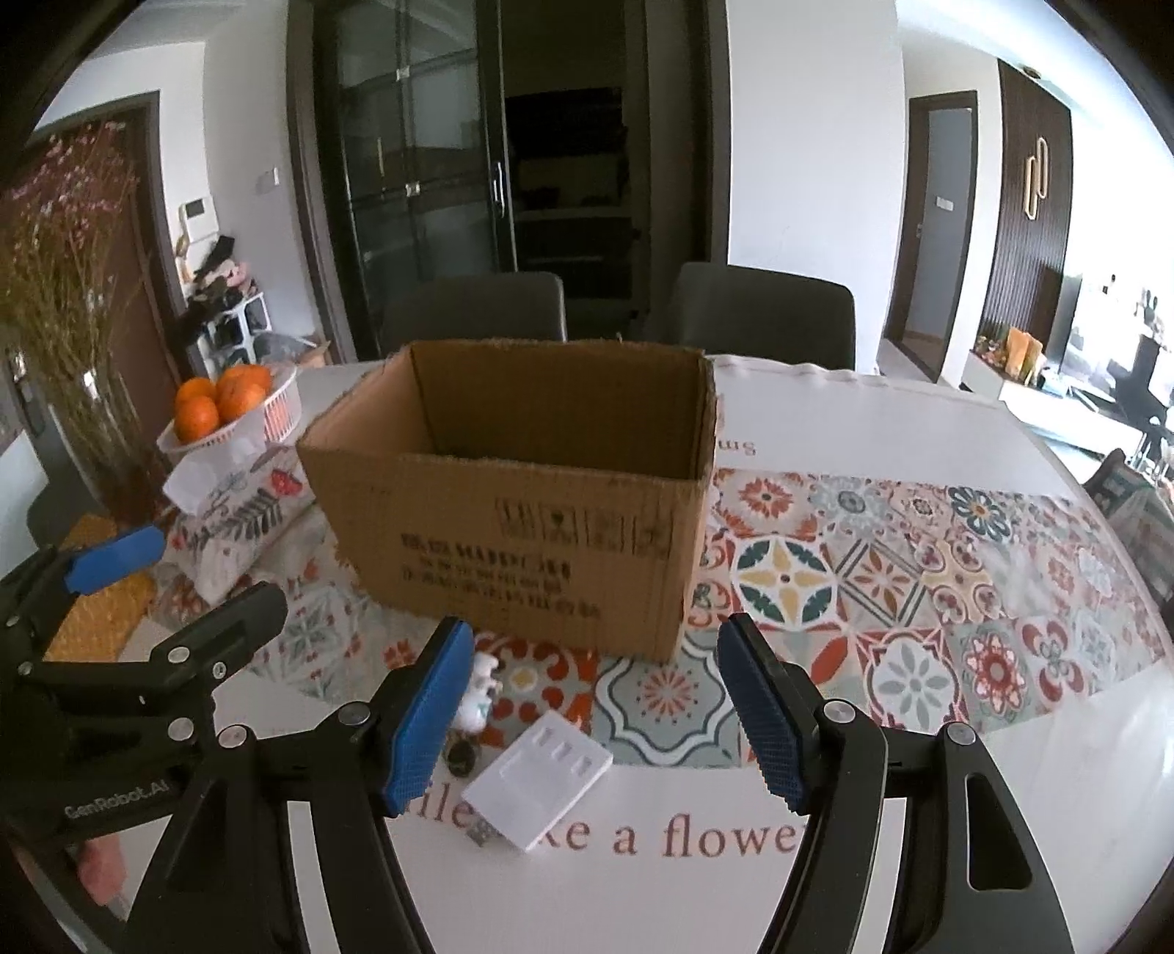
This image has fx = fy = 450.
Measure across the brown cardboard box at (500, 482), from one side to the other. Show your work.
Physical span ≈ 20.1 cm
Edges: (483, 627), (518, 342)
Span in pixels = √((518 - 483)² + (627 - 342)²) = 287 px
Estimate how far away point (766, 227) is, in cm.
114.0
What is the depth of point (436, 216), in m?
1.320
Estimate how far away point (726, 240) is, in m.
1.188
